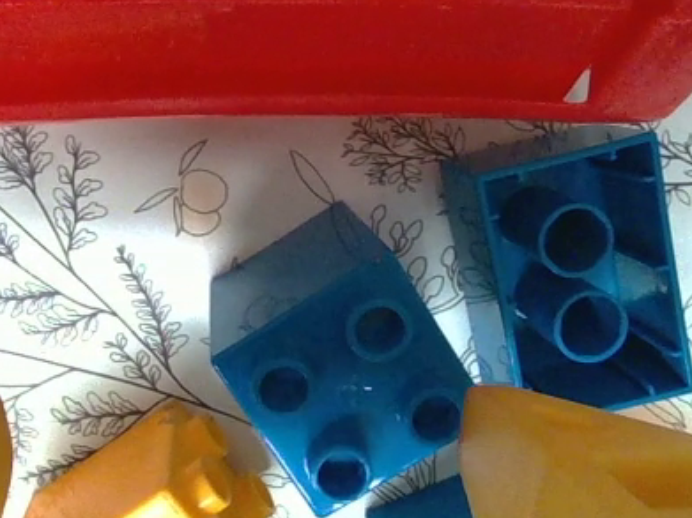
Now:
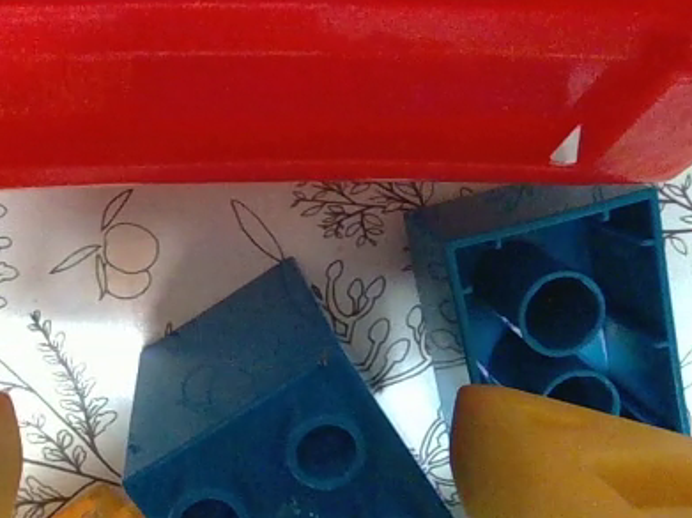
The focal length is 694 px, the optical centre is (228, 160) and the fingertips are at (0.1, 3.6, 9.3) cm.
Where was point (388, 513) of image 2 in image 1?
[429, 385]
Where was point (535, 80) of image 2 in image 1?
[549, 28]
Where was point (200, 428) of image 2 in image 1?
[276, 316]
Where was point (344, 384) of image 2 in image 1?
[395, 279]
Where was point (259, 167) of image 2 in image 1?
[320, 102]
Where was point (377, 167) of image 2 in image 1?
[419, 102]
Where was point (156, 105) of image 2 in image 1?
[245, 45]
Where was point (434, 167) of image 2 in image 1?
[466, 103]
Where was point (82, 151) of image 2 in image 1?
[184, 85]
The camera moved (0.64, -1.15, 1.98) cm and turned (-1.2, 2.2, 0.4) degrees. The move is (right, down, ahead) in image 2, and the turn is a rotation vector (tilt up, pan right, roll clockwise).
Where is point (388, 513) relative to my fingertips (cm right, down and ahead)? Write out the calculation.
Match in image 1: (429, 385)
Lens distortion: small
Without the rotation = (429, 385) rotated by (1.2, -2.2, -0.4) degrees = (401, 366)
Parallax in y = 366 - 513 = -147 px
Pixels from centre = 366 - 160 = 206 px
Depth = (focal length * move down - pixels from centre * move ahead) / parallax = (694 * (-1.15) - 206 * 1.98) / (-147) = (-798.1 - 407.88) / (-147) = -1205.98 / (-147) = 8.2 cm
Right of the camera = (x - centre x) * depth / focal length = (388 - 228) * 8.2 / 694 = 1.9 cm
Down from the camera = (y - centre y) * depth / focal length = (513 - 160) * 8.2 / 694 = 4.2 cm
Offset = (right, down, depth) - fingertips = (1.9, 4.2, 8.2) - (0.1, 3.6, 9.3) = (1.8, 0.6, -1.1) cm
Between the fingers? yes
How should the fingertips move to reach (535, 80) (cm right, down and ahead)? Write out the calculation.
Match in image 1: (549, 28)
Lens distortion: small
Without the rotation = (549, 28) rotated by (1.2, -2.2, -0.4) degrees = (518, 13)
Parallax in y = 13 - 80 = -67 px
Pixels from centre = 13 - 160 = -147 px
Depth = (focal length * move down - pixels from centre * move ahead) / parallax = (694 * (-1.15) - (-147) * 1.98) / (-67) = (-798.1 - (-291.06)) / (-67) = -507.04 / (-67) = 7.6 cm
Right of the camera = (x - centre x) * depth / focal length = (535 - 228) * 7.6 / 694 = 3.4 cm
Down from the camera = (y - centre y) * depth / focal length = (80 - 160) * 7.6 / 694 = -0.9 cm
Offset = (right, down, depth) - fingertips = (3.4, -0.9, 7.6) - (0.1, 3.6, 9.3) = (3.3, -4.5, -1.7) cm
Between the fingers? no
